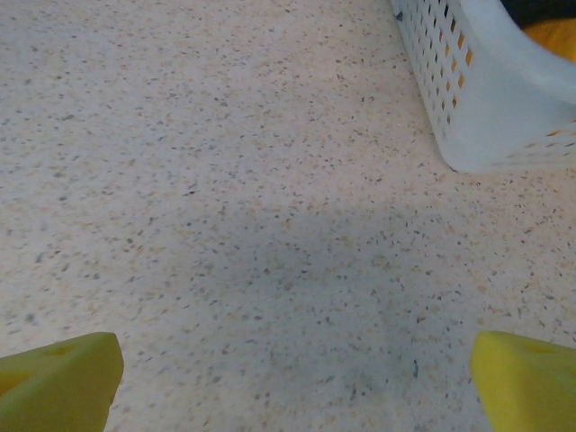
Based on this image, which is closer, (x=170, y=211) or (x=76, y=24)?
(x=170, y=211)

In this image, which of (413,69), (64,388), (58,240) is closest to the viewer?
(64,388)

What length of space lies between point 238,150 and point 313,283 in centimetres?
9.4

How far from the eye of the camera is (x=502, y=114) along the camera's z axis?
0.510ft

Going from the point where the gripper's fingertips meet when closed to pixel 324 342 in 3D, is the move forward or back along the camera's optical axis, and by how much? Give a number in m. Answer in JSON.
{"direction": "forward", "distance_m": 0.079}

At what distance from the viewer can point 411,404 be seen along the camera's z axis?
0.530 ft

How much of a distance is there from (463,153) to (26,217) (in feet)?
0.81

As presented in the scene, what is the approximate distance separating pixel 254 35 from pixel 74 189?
6.60 inches

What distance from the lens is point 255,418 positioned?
0.517 feet

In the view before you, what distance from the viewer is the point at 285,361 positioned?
6.61 inches

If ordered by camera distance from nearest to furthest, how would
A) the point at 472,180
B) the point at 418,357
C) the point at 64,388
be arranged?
the point at 64,388, the point at 418,357, the point at 472,180

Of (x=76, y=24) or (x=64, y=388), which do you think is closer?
(x=64, y=388)

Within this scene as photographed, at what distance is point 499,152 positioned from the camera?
0.588ft

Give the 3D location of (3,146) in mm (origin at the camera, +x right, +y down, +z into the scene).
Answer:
(-177, -45, 216)

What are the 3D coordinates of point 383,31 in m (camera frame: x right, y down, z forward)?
(0.073, -0.146, 0.270)

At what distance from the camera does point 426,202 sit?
0.21 metres

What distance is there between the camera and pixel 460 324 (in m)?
0.18

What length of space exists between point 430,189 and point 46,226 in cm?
22.1

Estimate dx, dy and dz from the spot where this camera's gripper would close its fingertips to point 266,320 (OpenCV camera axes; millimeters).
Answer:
(-13, 16, 83)

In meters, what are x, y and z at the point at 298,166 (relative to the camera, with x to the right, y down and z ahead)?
(0.005, -0.033, 0.215)

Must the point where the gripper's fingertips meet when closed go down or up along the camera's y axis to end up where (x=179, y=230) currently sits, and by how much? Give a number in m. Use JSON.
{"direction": "up", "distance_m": 0.028}

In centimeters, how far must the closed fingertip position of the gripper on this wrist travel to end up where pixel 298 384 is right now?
8.3

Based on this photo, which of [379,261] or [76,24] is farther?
[76,24]

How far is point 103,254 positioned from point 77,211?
0.03 meters

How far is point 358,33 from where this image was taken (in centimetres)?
26.8

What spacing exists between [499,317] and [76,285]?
0.22m

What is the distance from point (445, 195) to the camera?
0.685 feet
